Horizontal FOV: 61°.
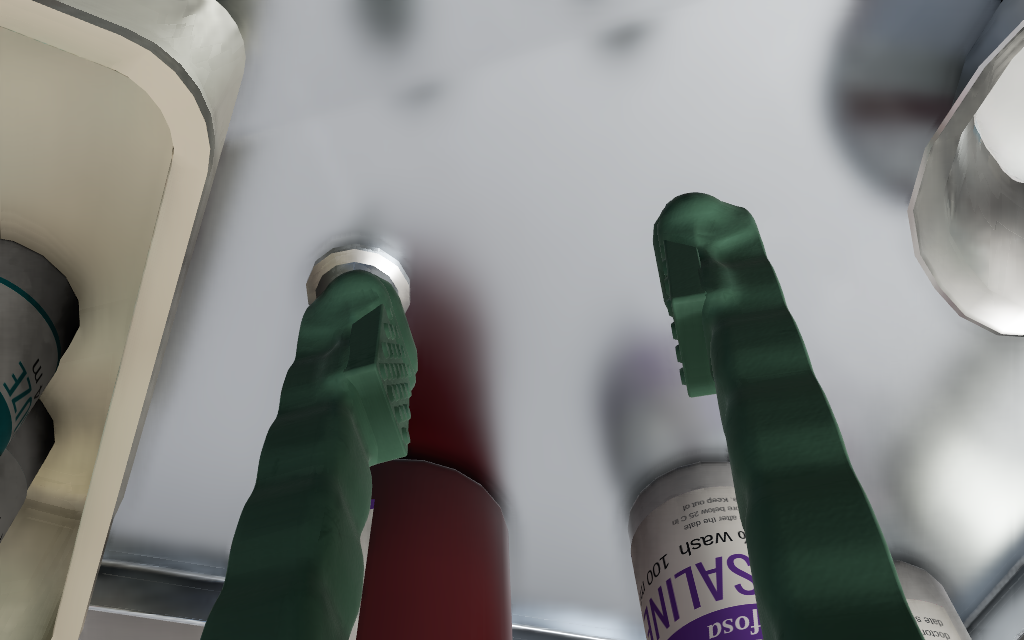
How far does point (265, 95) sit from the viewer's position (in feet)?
0.734

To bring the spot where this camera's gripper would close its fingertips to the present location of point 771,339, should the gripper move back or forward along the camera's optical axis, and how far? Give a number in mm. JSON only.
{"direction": "back", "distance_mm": 55}

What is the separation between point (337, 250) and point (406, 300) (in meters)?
0.024

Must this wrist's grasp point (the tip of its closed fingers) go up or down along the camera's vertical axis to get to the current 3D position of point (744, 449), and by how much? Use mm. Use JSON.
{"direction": "down", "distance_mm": 19}

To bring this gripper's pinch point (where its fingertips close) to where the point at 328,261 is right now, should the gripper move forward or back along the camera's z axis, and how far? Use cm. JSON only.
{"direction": "forward", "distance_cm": 7.2}

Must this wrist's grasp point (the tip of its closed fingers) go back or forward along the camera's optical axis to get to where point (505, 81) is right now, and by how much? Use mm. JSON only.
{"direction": "forward", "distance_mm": 50}

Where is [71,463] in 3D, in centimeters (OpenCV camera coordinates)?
(-14.4, 4.7, 28.7)

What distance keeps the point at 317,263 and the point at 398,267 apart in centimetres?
2.3

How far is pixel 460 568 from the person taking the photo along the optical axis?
0.855 feet

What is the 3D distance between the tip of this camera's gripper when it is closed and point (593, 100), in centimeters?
7.7

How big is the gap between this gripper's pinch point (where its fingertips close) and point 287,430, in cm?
6.2

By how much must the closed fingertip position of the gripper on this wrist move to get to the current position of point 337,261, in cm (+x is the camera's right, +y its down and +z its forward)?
(-5.3, -1.2, 7.2)

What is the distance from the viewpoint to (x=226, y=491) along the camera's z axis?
0.984ft

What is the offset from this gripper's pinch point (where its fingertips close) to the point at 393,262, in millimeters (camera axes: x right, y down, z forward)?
(-37, -11, 75)

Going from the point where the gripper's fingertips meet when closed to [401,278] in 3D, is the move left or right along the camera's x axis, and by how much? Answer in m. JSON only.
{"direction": "left", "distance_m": 0.035}

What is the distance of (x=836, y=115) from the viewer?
0.232m

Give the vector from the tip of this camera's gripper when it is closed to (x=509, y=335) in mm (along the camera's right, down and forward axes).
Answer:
(-5, 10, 94)

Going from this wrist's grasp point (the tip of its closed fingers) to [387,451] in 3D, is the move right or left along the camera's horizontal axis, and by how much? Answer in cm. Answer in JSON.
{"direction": "left", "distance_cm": 2.5}

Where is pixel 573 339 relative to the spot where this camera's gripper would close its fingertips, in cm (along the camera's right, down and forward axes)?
(1.5, 1.1, 9.6)
